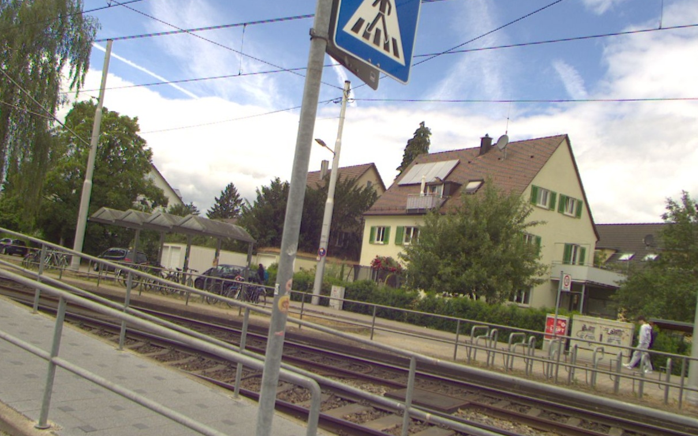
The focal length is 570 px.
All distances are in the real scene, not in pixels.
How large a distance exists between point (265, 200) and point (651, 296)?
86.6ft

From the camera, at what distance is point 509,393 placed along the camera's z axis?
9859 millimetres

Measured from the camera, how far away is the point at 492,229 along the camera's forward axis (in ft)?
93.7

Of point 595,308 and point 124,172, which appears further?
point 124,172

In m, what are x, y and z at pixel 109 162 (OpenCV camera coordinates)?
(-19.98, -4.41, 46.51)

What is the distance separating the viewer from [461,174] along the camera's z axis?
3987 cm

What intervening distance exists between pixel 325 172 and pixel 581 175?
85.2 ft

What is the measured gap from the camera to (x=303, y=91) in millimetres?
2609

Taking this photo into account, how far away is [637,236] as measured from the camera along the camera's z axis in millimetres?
51418

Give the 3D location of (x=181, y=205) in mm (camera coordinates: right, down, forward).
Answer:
(-18530, -1305, 61921)

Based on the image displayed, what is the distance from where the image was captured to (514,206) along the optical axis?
2877 cm

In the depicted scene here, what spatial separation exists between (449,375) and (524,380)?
1.38m

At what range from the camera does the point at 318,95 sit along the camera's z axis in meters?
2.71

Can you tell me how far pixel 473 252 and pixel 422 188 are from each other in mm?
11032

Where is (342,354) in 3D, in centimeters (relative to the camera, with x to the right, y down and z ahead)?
(-14, 280, 1203)

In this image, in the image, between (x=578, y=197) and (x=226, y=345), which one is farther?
(x=578, y=197)

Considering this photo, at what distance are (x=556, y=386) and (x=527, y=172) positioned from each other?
26.1 m

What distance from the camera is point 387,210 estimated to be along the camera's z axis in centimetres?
4173

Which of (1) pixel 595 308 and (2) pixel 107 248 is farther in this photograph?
(2) pixel 107 248

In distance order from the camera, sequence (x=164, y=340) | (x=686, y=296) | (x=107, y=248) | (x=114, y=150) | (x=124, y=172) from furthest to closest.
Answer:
(x=124, y=172)
(x=107, y=248)
(x=114, y=150)
(x=686, y=296)
(x=164, y=340)

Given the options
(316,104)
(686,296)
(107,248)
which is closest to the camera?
(316,104)

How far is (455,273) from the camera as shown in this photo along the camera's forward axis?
27.4m

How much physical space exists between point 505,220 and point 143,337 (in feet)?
68.7
